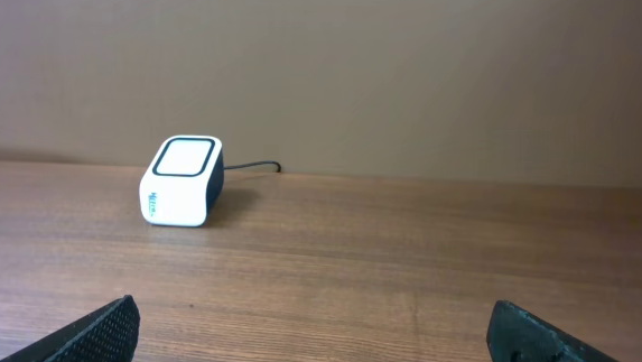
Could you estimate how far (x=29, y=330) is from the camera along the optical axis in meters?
0.317

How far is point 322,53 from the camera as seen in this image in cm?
55.1

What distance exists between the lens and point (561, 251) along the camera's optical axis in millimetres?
440

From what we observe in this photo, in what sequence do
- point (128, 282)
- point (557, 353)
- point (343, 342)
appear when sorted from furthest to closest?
1. point (128, 282)
2. point (343, 342)
3. point (557, 353)

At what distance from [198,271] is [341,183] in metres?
0.286

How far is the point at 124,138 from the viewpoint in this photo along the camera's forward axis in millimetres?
643

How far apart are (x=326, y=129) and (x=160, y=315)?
0.377 meters

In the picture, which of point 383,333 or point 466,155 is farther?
point 466,155

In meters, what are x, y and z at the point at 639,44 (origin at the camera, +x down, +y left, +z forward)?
(-0.189, -0.440, 0.509)

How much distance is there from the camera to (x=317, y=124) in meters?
0.602

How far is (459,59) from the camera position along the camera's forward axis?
53.9 cm

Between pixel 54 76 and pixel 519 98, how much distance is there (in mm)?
756

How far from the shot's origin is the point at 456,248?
0.444 metres

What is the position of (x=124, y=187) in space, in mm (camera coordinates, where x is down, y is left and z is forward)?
(11, 317, 580)

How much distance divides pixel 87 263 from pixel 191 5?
15.20 inches

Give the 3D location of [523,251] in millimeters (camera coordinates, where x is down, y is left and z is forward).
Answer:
(85, -244, 438)

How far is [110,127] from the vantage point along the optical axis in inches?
25.01

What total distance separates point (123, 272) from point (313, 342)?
226 mm

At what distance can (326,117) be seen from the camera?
59.5 cm

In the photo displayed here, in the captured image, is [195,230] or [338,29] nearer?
[195,230]

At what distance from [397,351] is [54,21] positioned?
2.221 feet

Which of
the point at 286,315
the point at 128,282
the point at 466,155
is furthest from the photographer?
the point at 466,155

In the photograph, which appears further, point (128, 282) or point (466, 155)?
point (466, 155)
